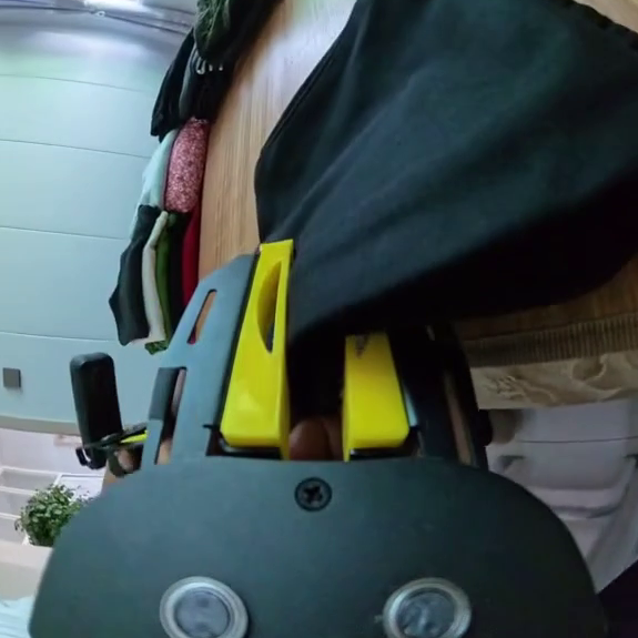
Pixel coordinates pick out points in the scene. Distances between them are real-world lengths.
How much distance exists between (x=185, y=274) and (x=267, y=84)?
0.513m

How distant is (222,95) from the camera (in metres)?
0.657

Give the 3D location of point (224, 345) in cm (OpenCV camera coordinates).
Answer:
(-2.5, 0.7, 8.0)

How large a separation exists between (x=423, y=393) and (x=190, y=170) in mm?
898

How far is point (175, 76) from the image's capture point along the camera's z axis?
2.202 feet

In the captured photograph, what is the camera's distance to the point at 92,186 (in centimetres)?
124.5

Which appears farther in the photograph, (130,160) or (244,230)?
(130,160)

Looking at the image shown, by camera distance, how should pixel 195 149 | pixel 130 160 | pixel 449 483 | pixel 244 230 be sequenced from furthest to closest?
pixel 130 160 → pixel 195 149 → pixel 244 230 → pixel 449 483

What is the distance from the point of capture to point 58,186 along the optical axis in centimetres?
114.0

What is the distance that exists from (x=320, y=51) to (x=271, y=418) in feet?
1.256

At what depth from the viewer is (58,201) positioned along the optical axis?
45.14 inches

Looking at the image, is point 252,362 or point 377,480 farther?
point 252,362

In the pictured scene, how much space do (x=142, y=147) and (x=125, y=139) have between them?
111mm

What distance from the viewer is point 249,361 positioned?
7.7 cm

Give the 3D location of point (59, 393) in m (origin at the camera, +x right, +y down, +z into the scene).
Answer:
(-1.201, 0.408, 1.150)

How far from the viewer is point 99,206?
1.270 meters

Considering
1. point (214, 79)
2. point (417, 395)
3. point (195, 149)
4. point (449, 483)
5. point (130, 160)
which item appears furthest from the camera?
point (130, 160)

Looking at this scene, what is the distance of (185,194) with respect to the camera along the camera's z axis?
75.7cm

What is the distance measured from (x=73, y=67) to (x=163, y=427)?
7.566 ft

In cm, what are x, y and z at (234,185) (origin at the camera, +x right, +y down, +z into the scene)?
(-15.3, -23.3, 50.4)

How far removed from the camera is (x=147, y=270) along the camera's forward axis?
2.265 feet

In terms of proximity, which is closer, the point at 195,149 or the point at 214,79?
the point at 214,79

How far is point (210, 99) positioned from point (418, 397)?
0.887m
